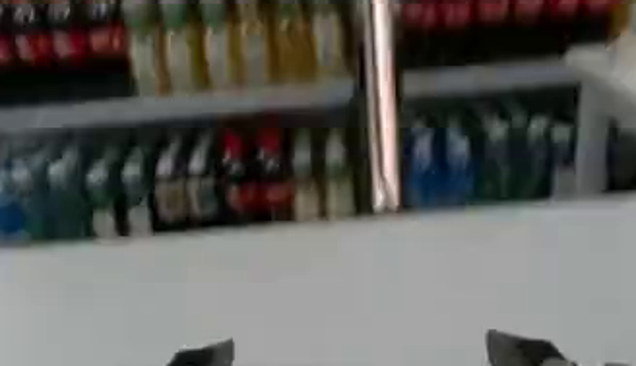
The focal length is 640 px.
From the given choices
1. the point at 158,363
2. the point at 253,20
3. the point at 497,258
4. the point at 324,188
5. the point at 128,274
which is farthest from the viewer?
the point at 324,188

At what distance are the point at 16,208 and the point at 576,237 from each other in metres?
1.171

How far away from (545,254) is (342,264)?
0.446 feet

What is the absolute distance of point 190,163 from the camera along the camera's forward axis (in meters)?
1.255

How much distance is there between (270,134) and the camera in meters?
1.273

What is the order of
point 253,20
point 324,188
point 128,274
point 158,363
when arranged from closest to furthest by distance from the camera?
point 158,363
point 128,274
point 253,20
point 324,188

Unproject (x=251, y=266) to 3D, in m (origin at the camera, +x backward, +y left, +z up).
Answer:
(-0.450, 0.046, -0.059)

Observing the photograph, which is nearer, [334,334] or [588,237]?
[334,334]

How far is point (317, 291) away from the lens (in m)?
0.414

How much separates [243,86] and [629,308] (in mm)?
883

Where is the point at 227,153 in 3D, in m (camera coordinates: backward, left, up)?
(-1.263, 0.173, 0.055)

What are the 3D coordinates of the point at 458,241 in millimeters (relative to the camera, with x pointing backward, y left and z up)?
(-443, -98, -41)

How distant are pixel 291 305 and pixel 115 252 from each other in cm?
16.6

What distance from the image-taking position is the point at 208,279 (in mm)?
443

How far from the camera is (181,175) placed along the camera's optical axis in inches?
49.11

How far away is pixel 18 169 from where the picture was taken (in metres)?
1.340

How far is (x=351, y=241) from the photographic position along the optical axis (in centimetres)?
46.1

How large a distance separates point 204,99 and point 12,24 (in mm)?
351

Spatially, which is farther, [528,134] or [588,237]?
[528,134]

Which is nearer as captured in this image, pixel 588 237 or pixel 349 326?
pixel 349 326

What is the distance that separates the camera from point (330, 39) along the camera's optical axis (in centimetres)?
109.4

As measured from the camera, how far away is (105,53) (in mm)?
1158

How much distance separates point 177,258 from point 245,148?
0.821m
